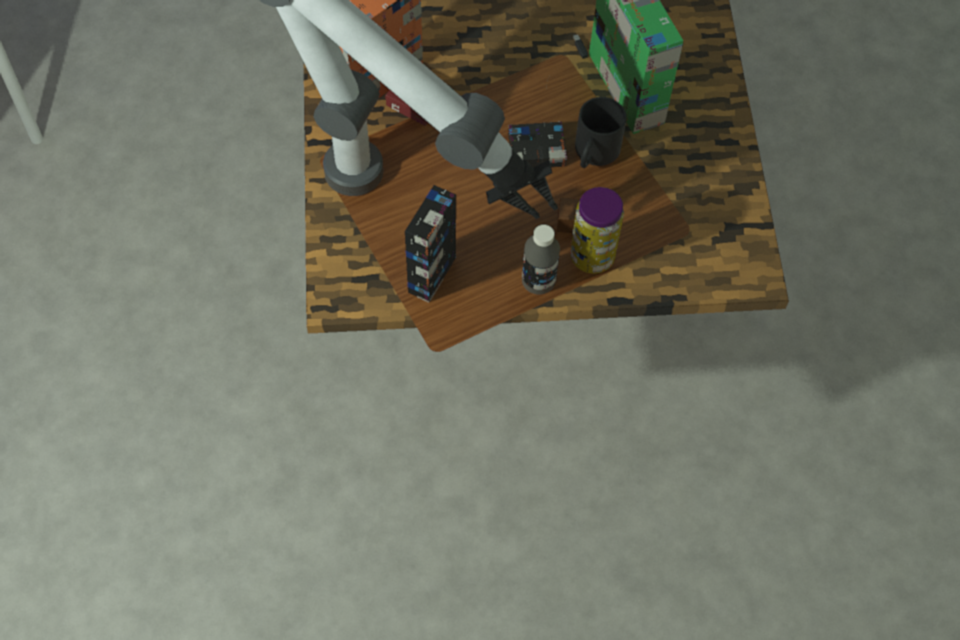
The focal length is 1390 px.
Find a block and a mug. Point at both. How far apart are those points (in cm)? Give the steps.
Block: at (567, 214), depth ≈ 222.8 cm
Mug: at (600, 131), depth ≈ 235.2 cm
Difference in the image plane ≈ 16.3 cm
Depth difference = 235.2 - 222.8 = 12.4 cm
Straight-line distance = √(difference in the image plane² + depth difference²) = √(16.3² + 12.4²) = 20.5 cm
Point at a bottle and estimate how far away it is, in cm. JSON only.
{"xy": [540, 261], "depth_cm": 211.8}
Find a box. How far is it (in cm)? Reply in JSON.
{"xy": [636, 57], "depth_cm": 222.4}
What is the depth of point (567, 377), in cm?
306.7
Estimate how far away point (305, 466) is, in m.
2.956
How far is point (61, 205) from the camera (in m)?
3.254
